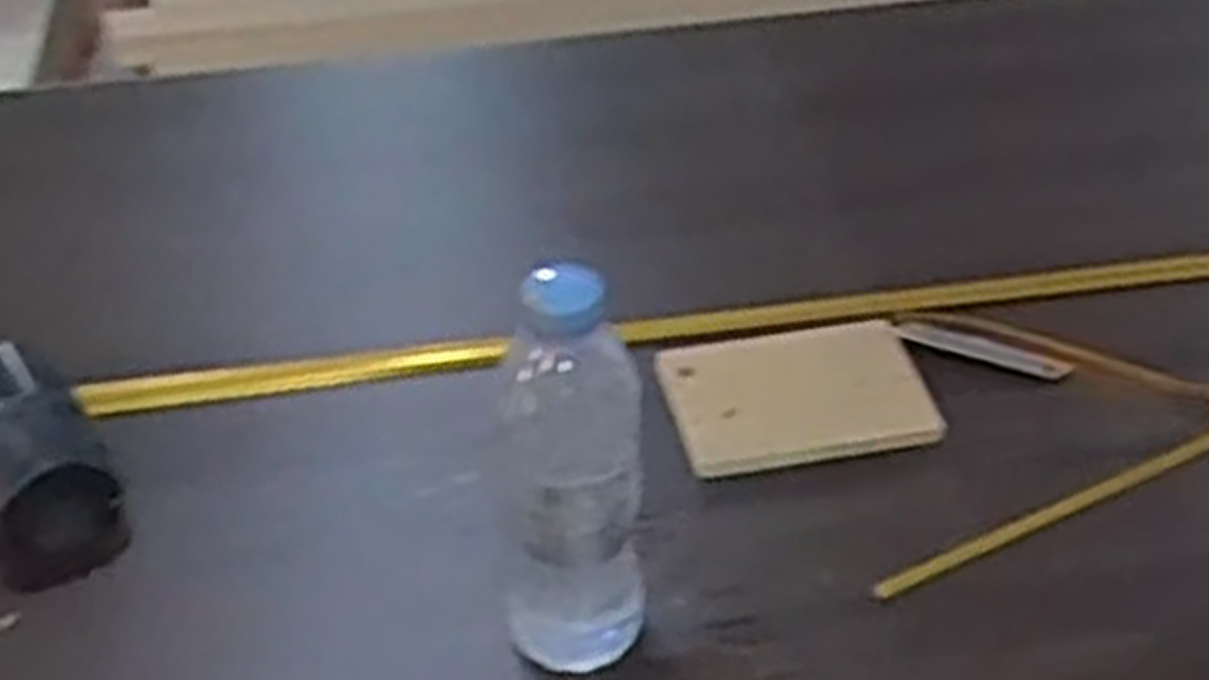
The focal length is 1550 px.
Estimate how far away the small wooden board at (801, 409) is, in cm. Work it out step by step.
Endpoints: (671, 415), (922, 376)
Real size ≈ 14.4 cm
Apparent size = √((922 − 671)² + (415 − 376)²) = 254 px
Distance = focal length × real size / apparent size = 1550 × 14.4 / 254 = 87.9 cm
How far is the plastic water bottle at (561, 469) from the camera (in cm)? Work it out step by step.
Endpoints: (566, 261), (571, 676)
Real size ≈ 18.7 cm
Apparent size = √((571 − 566)² + (676 − 261)²) = 415 px
Distance = focal length × real size / apparent size = 1550 × 18.7 / 415 = 69.8 cm
